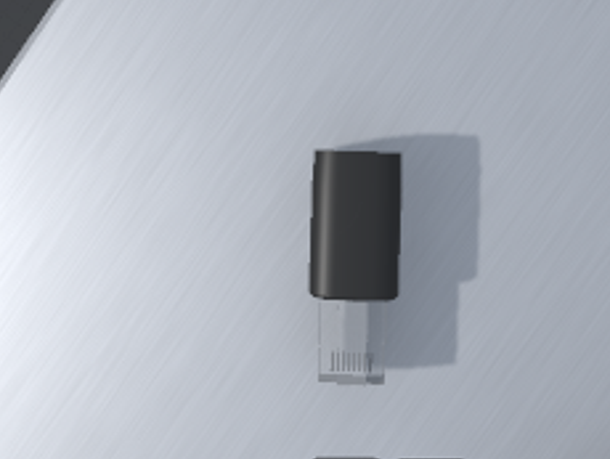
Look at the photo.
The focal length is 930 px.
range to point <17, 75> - 17.3 cm
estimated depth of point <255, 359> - 17.6 cm
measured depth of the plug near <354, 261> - 16.0 cm
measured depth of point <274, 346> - 17.5 cm
